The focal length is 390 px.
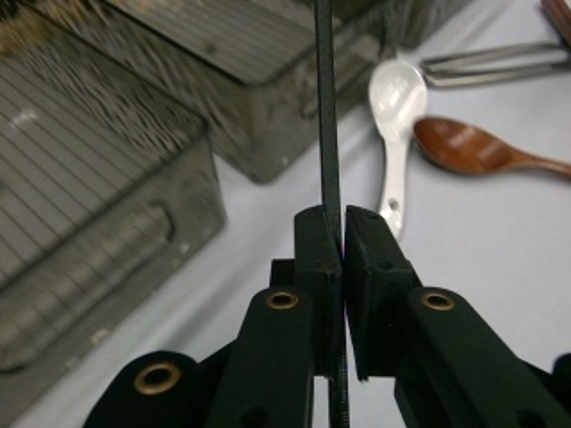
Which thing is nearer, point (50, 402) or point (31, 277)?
point (31, 277)

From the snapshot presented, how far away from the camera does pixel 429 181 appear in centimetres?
24.3

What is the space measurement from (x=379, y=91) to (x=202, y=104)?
12.0cm

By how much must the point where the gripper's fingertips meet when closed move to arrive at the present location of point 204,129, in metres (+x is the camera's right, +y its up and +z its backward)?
(-0.049, 0.042, -0.052)

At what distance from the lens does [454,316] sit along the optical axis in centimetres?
6.6

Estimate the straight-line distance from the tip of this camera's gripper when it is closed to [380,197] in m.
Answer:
0.120

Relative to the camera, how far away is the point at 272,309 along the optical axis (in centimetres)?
6.9

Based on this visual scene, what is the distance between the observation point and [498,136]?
0.264m

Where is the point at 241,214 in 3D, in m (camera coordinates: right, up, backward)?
(-0.026, -0.001, -0.231)

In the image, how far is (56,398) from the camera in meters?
0.178

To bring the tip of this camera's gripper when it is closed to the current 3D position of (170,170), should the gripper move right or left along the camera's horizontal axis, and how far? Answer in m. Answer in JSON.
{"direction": "left", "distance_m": 0.062}

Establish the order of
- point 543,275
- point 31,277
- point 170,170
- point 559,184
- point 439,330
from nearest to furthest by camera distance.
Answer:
point 439,330 < point 31,277 < point 170,170 < point 543,275 < point 559,184

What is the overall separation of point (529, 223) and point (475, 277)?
0.054m

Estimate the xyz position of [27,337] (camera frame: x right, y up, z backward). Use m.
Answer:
(-0.097, -0.047, -0.148)

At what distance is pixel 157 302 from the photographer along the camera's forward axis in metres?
0.203

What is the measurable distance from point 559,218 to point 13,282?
0.903 feet

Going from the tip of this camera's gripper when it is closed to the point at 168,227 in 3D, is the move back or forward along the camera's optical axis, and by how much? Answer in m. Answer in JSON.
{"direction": "forward", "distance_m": 0.069}

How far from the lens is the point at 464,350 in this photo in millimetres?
57

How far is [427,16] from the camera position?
0.297m

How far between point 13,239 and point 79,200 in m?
0.039

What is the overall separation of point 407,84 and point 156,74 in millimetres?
169

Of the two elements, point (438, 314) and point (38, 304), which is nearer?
point (438, 314)

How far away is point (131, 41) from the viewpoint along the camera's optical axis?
0.743 feet

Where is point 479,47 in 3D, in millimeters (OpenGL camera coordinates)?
(164, 142, -319)

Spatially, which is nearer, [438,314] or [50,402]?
[438,314]

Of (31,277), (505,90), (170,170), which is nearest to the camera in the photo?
(31,277)
